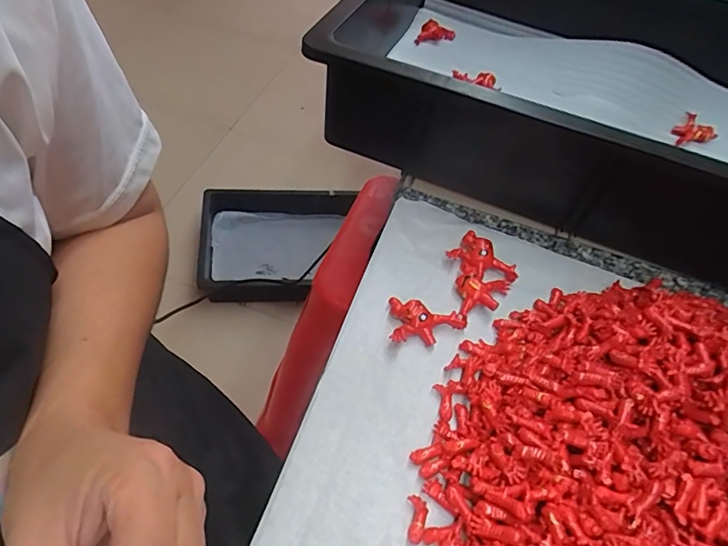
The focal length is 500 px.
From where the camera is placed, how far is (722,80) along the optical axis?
49.6 centimetres

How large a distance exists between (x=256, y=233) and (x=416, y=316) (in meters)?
1.043

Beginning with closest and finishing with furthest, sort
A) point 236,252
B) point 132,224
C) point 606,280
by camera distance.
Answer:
point 132,224 → point 606,280 → point 236,252

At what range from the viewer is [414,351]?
12.46 inches

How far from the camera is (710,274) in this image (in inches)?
14.92

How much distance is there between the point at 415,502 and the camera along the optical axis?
25.6 cm

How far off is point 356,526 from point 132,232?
22.7cm

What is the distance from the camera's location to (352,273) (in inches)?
26.13

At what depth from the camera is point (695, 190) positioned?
317 millimetres

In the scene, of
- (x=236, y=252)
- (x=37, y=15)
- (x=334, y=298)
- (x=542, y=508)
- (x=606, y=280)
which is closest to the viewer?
(x=37, y=15)

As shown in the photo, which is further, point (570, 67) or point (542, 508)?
point (570, 67)

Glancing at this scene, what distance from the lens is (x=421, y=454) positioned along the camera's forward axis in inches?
10.62

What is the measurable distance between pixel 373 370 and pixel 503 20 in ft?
1.419

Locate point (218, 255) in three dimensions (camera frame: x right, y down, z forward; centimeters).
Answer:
(-37.1, -4.5, 123.9)

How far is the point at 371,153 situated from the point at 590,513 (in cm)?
28.4

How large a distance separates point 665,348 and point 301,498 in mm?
212

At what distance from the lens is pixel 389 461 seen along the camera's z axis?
0.268 metres

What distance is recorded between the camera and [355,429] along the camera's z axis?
27.4 centimetres

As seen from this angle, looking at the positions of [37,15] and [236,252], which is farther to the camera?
[236,252]

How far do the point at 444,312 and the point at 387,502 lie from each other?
0.124m

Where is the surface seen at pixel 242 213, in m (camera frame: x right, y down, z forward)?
(-0.326, -0.158, 1.304)

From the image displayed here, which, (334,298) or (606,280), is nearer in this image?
(606,280)

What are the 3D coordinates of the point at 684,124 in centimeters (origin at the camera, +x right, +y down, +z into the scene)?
(29.2, -13.7, 48.7)
